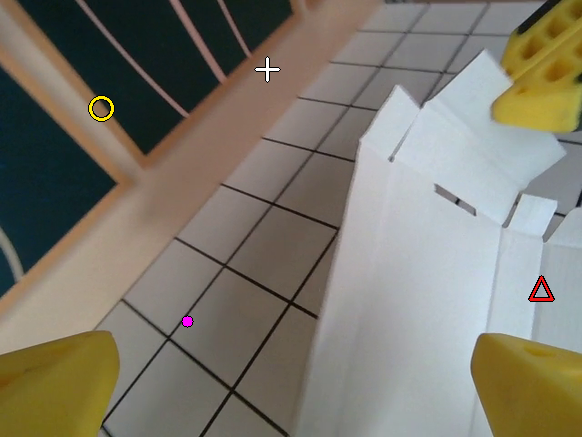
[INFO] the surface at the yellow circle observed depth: 14.1 in
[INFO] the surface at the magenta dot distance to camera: 15.6 in
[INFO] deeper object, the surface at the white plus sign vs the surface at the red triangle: the surface at the white plus sign
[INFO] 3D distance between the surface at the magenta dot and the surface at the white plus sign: 14.2 in
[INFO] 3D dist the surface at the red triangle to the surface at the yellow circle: 16.4 in
